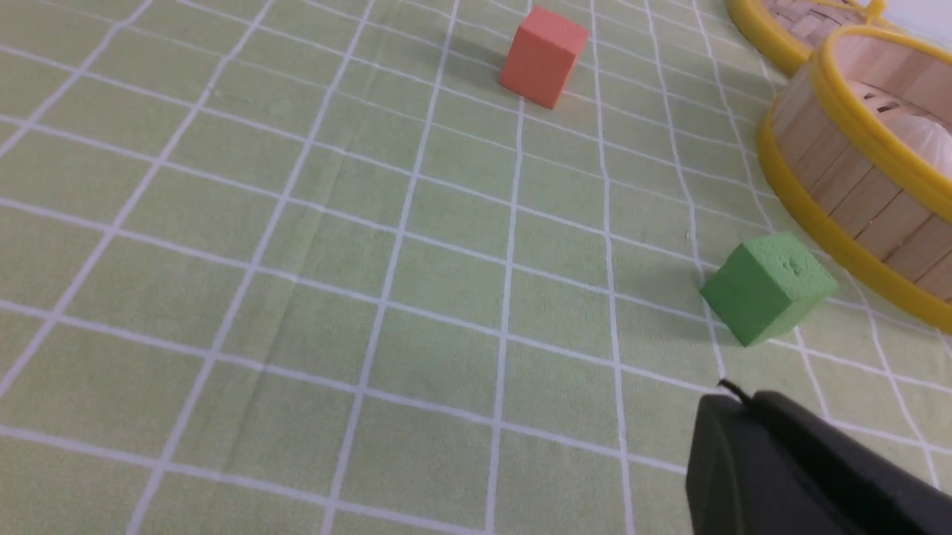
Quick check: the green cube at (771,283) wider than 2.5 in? no
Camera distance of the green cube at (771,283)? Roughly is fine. 11 in
